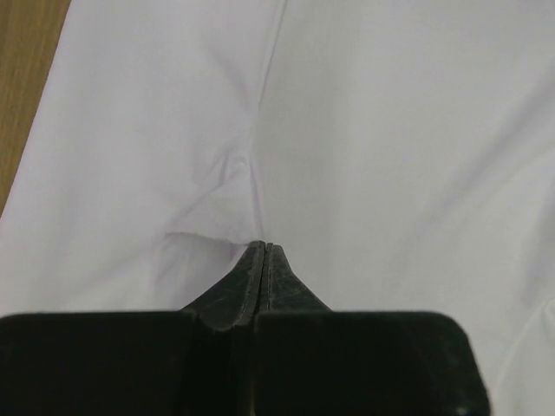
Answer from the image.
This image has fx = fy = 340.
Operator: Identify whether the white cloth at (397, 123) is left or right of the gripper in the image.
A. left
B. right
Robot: B.
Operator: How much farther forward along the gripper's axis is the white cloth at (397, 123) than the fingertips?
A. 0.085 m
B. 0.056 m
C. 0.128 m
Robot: A.
